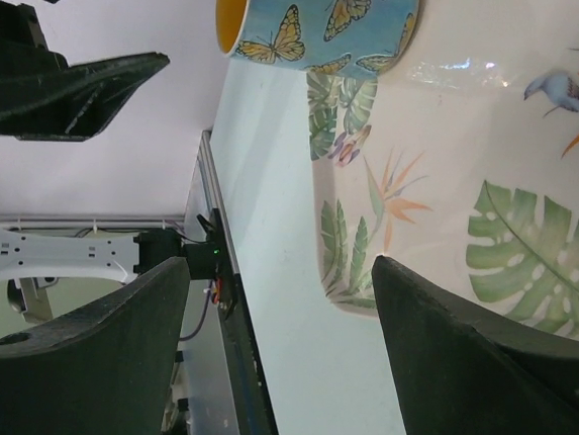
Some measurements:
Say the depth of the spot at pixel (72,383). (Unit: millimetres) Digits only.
66

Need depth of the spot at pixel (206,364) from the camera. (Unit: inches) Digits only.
30.7

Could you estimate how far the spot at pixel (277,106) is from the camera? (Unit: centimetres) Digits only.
48.6

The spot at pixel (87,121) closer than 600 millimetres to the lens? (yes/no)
Yes

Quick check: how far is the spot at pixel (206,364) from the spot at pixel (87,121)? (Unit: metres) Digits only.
0.639

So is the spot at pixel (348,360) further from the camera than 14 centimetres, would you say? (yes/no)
Yes

